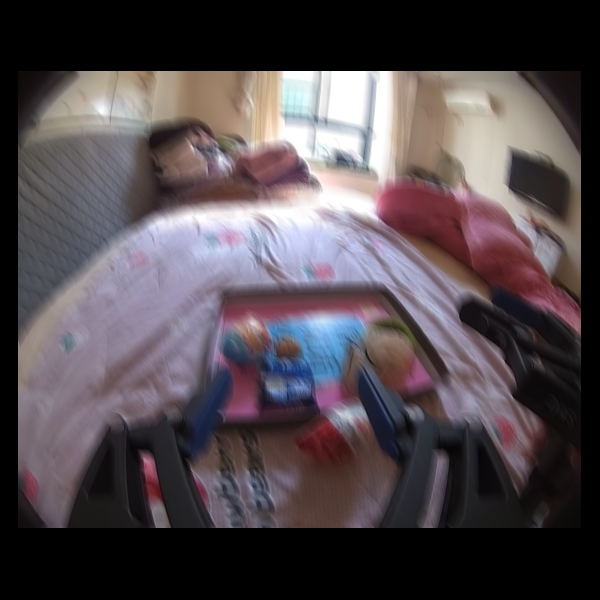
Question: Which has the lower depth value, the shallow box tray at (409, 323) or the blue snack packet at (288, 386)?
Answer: The blue snack packet.

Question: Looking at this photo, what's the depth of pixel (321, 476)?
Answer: 6.6 inches.

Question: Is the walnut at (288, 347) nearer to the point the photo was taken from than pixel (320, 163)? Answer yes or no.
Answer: Yes.

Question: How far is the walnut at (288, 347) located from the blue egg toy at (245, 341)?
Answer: 2.2 inches.

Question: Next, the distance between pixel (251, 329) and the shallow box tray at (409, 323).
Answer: 9.9 inches.

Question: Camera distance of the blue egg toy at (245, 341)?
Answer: 9.6 inches.

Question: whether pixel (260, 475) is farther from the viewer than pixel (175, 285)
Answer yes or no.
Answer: No.

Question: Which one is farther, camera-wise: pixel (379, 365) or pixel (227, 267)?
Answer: Pixel (227, 267).

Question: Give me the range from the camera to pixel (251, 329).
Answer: 10.1 inches.

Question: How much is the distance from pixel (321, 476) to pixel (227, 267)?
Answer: 17.0 inches.

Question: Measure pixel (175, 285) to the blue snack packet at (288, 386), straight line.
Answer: 12.9 inches.

